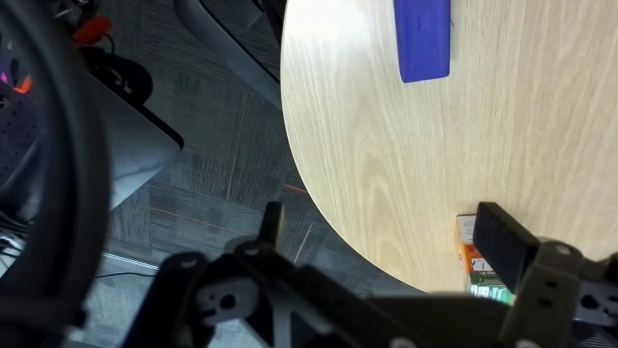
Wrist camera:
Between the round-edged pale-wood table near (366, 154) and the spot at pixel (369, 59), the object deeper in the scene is the round-edged pale-wood table near (366, 154).
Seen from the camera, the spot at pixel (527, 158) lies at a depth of 0.462 m.
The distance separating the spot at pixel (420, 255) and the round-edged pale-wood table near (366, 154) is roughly 0.231 m.
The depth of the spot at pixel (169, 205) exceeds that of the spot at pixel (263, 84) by 1.211 m.
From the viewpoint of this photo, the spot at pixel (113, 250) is 2.078 m away.
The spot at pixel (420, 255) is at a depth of 0.602 m.
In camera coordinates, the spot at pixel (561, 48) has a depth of 0.370 m.
